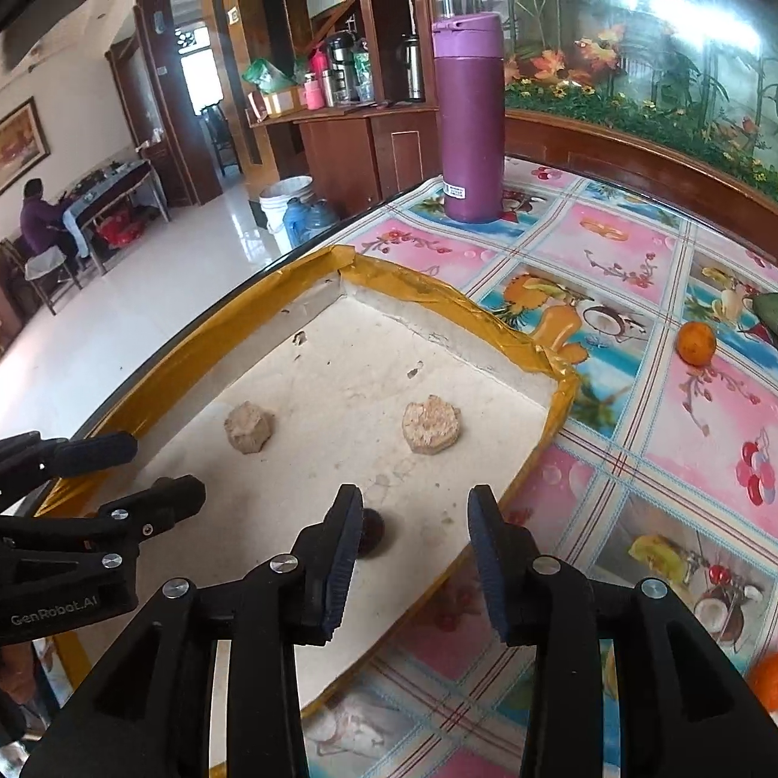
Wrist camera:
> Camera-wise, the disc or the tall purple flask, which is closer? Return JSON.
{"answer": "disc"}
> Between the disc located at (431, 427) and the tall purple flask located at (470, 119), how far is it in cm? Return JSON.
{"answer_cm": 27.4}
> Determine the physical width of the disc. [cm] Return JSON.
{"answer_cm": 3.1}
